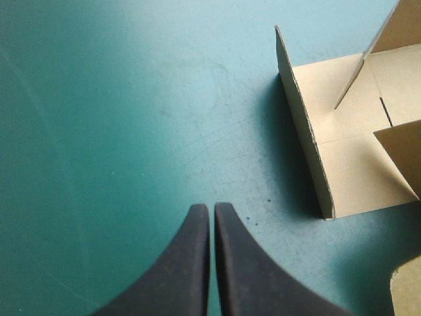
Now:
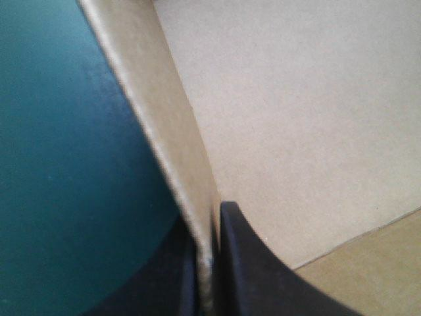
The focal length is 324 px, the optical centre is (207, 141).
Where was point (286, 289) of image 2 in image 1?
on the gripper
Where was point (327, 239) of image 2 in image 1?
out of view
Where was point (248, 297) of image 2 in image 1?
on the gripper
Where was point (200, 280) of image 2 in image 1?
on the gripper
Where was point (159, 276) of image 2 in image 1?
on the gripper
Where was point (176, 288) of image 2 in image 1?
on the gripper
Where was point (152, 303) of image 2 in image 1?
on the gripper
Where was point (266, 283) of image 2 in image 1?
on the gripper
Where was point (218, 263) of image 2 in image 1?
on the gripper
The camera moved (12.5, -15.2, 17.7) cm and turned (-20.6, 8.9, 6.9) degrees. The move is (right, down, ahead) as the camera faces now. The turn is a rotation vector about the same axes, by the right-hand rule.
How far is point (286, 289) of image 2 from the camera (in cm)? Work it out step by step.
In image 1: it moves with the camera, so can't triangulate
Depth ≈ 6.6 cm
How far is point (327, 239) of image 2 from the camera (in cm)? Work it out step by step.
In image 1: out of view, so can't triangulate
Depth ≈ 19.8 cm
